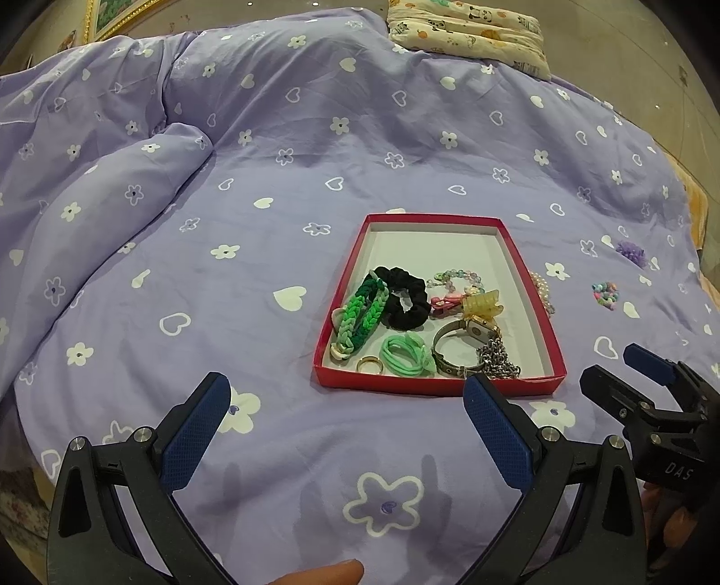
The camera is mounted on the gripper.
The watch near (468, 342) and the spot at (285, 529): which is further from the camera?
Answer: the watch near (468, 342)
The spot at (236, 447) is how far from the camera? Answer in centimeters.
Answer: ~15.3 cm
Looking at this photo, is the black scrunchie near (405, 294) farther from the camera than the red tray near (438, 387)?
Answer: yes
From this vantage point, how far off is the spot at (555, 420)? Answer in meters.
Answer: ~0.142 m
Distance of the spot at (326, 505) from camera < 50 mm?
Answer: no
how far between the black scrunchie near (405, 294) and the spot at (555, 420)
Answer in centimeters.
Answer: ~20.1 cm
